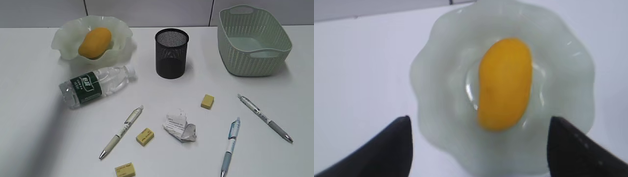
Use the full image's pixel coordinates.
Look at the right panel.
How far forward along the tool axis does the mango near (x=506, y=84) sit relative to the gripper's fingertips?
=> 177mm or so.
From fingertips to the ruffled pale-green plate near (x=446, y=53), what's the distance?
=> The ruffled pale-green plate near (x=446, y=53) is 218mm away.
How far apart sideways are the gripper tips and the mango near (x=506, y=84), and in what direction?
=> Probably 34mm to the right.
